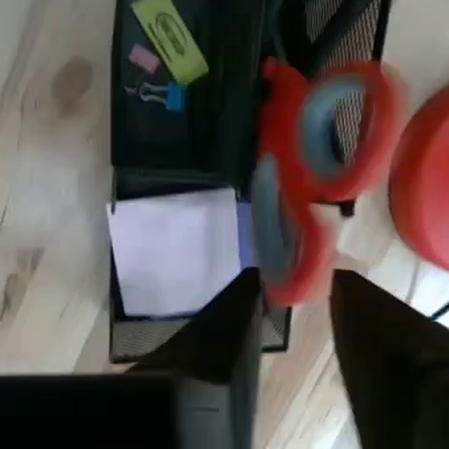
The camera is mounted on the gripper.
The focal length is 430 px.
Query: What is the depth gap between the gripper fingertips and the black organizer seen at 181,152, along the approach direction only? Measure in mm.
Result: About 162mm along the axis.
Query: Where does the black organizer seen at 181,152 sit laterally compared with the fingertips? Measure in mm.
Result: That's 58mm to the left.
